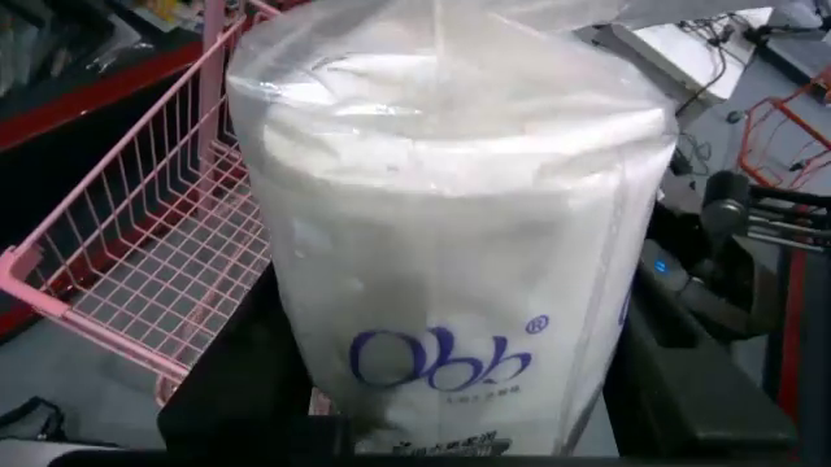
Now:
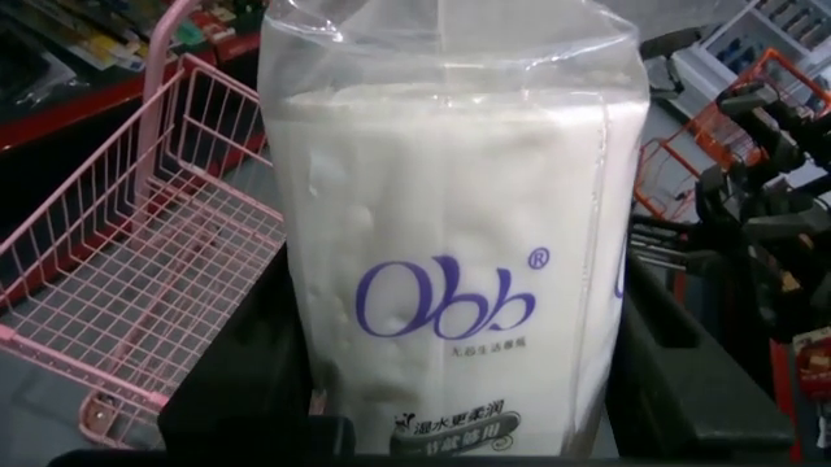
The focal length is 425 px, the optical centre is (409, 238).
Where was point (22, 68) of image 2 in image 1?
[90, 31]
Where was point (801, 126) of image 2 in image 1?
out of view
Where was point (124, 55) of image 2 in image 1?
[188, 15]
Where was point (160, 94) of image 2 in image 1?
[221, 46]
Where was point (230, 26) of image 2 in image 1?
out of view
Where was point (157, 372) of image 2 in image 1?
hidden
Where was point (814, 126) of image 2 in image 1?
out of view
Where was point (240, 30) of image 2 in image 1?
out of view
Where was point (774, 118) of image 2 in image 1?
out of view
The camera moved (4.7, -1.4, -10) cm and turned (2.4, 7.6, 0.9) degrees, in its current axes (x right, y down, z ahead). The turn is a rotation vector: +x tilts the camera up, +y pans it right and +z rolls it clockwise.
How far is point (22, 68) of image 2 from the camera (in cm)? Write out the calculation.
In image 1: (90, 31)
Lens distortion: small
With the camera's turn undone = (90, 31) rotated by (-2.4, -7.6, -0.9) degrees = (-4, 35)
Disparity in y = 35 − 68 = -33 px
Pixels from centre = 35 − 238 = -203 px
Depth = (focal length × move down − pixels from centre × move ahead) / disparity = (425 × (-1.4) − (-203) × (-10)) / (-33) = (-595 − 2030) / (-33) = -2625 / (-33) = 79.5 cm
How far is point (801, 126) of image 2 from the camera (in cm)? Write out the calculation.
In image 1: out of view, so can't triangulate
Estimated depth ≈ 129.2 cm
